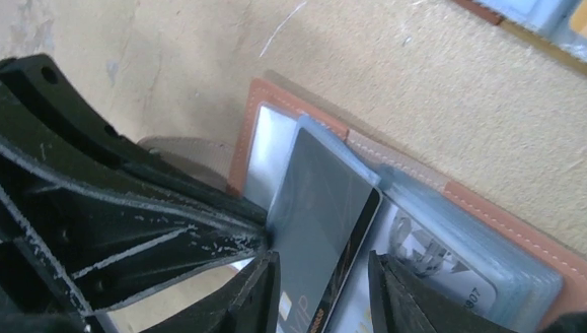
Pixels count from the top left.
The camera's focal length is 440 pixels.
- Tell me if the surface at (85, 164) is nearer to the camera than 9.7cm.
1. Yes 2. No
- 2
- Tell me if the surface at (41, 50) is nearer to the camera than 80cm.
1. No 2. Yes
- 2
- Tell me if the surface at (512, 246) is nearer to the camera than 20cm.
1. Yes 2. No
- 1
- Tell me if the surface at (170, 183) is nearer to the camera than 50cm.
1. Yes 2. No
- 1
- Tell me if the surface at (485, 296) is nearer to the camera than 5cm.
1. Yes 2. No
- 2
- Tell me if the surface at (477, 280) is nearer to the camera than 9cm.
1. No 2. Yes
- 1
